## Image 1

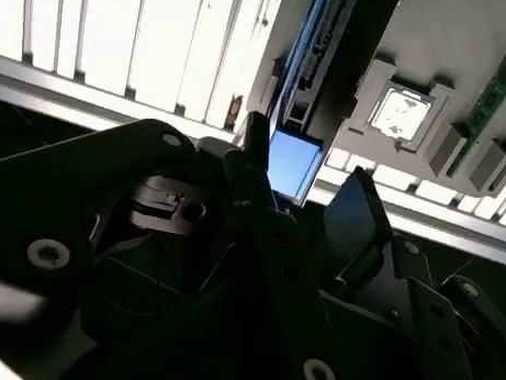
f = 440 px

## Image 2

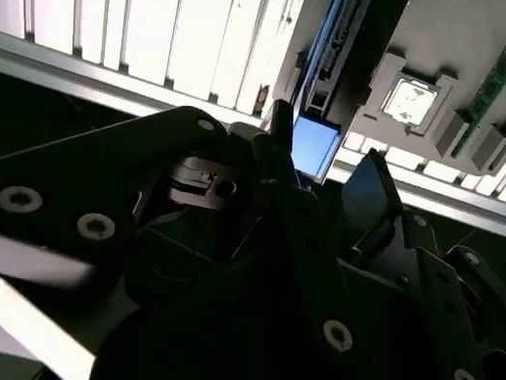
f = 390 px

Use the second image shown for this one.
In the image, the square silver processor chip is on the right.
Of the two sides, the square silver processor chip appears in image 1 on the right.
